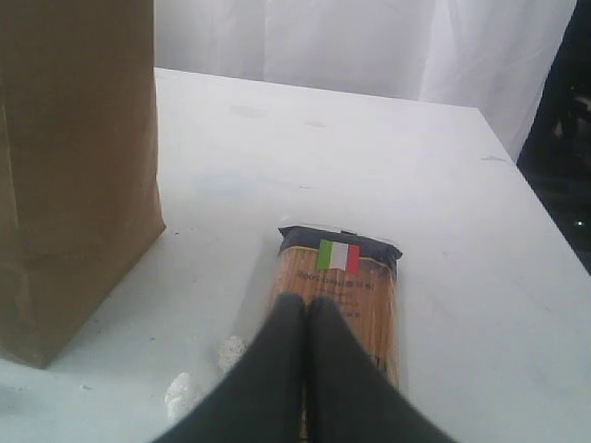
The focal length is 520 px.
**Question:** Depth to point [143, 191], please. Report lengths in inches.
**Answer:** 13.9 inches, roughly.

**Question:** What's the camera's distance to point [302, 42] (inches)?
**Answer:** Roughly 29.2 inches.

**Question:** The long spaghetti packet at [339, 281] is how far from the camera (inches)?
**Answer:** Its depth is about 13.3 inches.

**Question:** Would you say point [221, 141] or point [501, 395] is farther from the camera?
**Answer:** The more distant is point [221, 141].

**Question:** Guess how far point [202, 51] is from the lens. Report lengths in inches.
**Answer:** Somewhere near 30.0 inches.

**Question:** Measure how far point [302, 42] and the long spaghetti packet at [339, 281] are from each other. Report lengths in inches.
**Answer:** I'd say 19.8 inches.

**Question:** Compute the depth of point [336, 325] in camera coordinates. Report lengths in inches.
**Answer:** I'd estimate 4.0 inches.

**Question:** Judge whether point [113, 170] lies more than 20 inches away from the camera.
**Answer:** No.

